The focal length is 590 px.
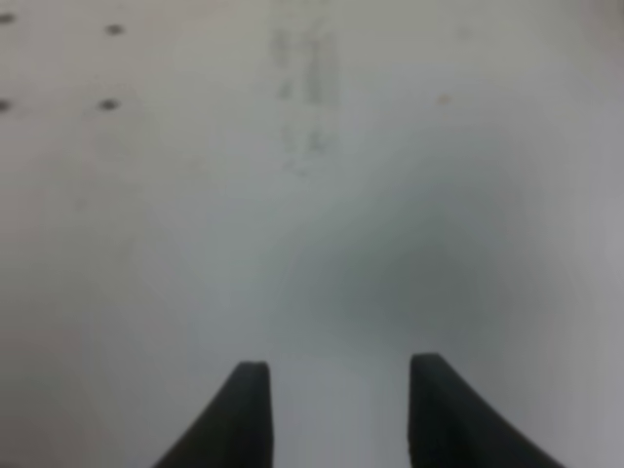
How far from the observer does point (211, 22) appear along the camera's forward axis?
434 mm

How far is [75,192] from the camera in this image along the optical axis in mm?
385

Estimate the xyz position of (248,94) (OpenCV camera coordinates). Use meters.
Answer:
(-0.047, -0.100, 0.421)

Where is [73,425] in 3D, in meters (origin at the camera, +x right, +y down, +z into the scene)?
(-0.138, 0.109, 0.343)

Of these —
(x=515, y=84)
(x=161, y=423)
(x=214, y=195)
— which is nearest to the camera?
(x=161, y=423)

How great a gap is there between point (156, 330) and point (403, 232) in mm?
172

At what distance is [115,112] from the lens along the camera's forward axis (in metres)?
0.405

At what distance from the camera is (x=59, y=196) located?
383mm

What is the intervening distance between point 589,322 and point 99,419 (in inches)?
12.35

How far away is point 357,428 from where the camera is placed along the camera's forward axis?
0.360 metres

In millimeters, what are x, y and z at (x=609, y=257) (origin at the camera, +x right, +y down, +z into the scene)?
(203, 15, 413)

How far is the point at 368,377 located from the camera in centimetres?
37.0

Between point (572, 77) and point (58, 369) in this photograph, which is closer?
point (58, 369)

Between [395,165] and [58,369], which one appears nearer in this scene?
[58,369]

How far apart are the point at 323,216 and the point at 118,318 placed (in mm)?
144

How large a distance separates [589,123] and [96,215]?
14.03 inches

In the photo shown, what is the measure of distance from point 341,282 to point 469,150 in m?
0.137

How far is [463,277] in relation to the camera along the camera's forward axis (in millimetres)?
398

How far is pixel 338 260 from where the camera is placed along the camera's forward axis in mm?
390

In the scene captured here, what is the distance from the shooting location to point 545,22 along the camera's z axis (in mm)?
469

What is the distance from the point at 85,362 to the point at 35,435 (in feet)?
0.153

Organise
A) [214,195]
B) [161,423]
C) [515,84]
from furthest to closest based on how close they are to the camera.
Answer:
1. [515,84]
2. [214,195]
3. [161,423]

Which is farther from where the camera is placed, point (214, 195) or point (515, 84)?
point (515, 84)
